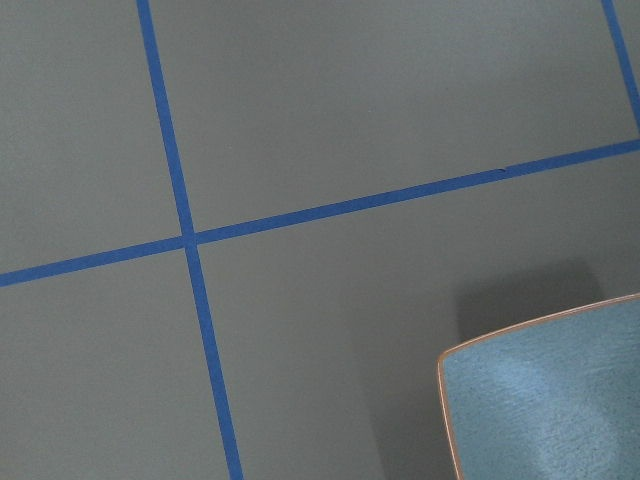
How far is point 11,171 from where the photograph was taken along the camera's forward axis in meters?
0.375

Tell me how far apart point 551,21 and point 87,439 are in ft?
1.720

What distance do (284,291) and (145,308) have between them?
0.111 metres

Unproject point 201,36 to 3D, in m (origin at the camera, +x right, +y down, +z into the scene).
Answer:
(-0.101, -0.174, 0.393)

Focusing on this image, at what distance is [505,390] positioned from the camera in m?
0.329

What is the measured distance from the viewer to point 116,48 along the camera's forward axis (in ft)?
1.275

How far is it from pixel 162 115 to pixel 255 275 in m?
0.154

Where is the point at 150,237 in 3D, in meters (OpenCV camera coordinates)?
(-0.137, -0.004, 0.376)

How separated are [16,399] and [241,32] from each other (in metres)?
0.348

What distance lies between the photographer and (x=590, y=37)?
1.352ft

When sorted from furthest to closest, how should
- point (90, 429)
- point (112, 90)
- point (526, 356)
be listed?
point (112, 90)
point (90, 429)
point (526, 356)

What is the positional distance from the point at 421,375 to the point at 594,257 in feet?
0.588

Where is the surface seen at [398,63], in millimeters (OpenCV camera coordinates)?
(68, -154, 400)

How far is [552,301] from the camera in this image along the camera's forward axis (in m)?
0.388

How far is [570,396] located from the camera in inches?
13.44

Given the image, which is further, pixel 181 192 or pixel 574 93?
pixel 574 93

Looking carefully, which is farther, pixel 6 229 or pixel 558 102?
pixel 558 102

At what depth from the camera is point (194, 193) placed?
0.381 metres

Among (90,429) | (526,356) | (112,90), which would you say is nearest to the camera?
(526,356)

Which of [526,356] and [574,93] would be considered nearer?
[526,356]

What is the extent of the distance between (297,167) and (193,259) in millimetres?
114

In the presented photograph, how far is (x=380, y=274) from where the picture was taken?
15.08 inches

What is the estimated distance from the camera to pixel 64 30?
38.8 centimetres
